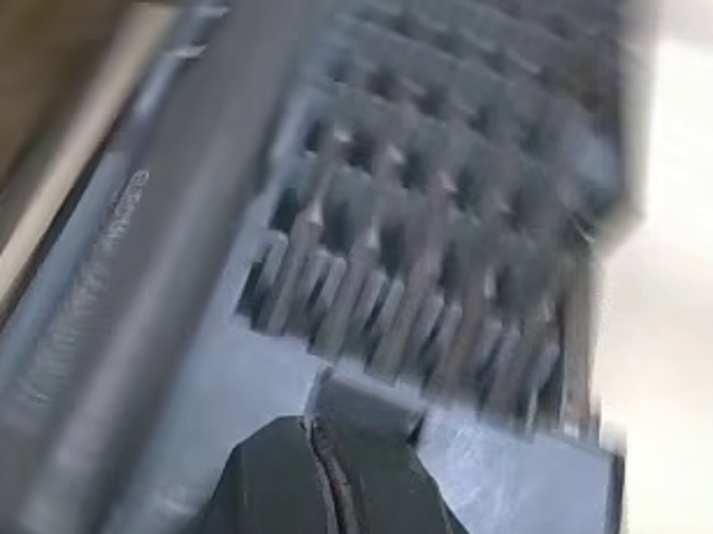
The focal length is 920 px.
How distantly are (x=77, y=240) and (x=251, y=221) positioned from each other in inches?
0.89

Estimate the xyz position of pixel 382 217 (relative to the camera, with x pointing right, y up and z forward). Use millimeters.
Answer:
(3, 6, 127)

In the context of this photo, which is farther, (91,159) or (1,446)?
(91,159)

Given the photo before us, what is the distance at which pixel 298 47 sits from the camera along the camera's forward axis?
0.144 m

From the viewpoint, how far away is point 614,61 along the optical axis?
176 mm

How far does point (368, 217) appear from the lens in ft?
0.413

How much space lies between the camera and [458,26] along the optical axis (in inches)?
6.46

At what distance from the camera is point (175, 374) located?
0.099m

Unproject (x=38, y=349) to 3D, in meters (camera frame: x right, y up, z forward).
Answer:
(-0.034, -0.009, 0.094)

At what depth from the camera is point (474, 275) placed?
126 mm

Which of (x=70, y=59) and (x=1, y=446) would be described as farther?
(x=70, y=59)

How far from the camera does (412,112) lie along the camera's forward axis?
14.4cm

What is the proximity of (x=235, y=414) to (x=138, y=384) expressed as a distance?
1.1 centimetres

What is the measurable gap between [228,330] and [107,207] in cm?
2.2

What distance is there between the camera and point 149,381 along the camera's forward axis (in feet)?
0.316

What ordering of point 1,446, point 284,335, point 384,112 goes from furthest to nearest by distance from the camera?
point 384,112, point 284,335, point 1,446

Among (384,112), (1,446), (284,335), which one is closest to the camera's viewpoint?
(1,446)

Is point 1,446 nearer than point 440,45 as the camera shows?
Yes

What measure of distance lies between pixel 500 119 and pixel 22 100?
0.243ft

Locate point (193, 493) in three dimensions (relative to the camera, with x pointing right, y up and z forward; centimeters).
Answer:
(-1.6, -2.3, 9.0)

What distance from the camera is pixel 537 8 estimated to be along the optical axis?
6.97 inches
